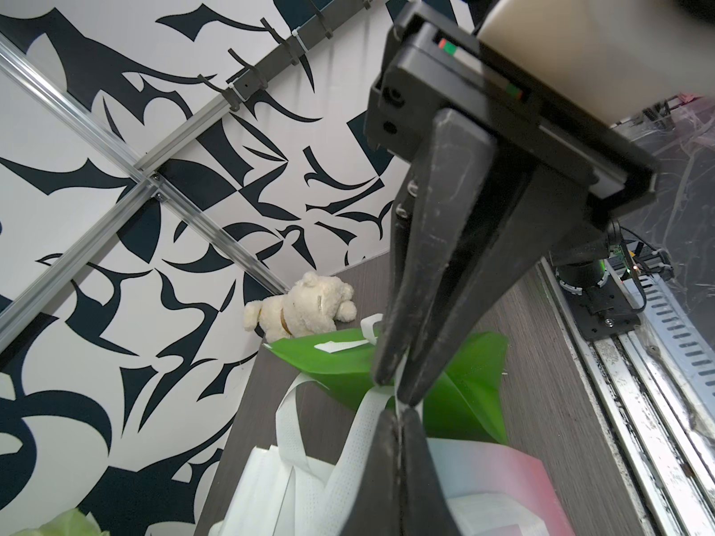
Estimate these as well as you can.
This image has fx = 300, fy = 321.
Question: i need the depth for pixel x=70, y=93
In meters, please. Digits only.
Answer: 0.672

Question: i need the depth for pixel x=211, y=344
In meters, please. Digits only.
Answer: 0.795

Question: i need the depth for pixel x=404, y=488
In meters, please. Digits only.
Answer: 0.070

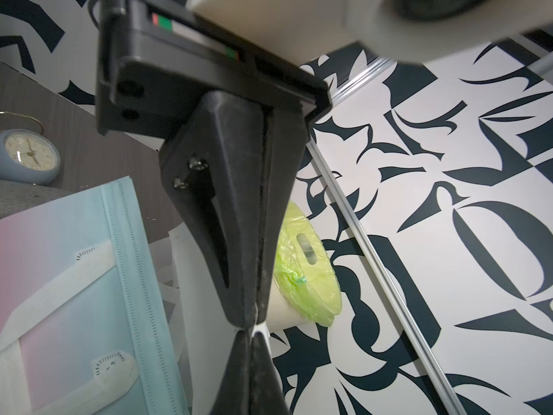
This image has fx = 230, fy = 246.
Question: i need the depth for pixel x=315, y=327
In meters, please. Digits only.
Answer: 0.705

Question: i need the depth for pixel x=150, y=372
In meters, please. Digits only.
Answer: 0.184

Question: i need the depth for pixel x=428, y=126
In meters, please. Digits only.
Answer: 0.699

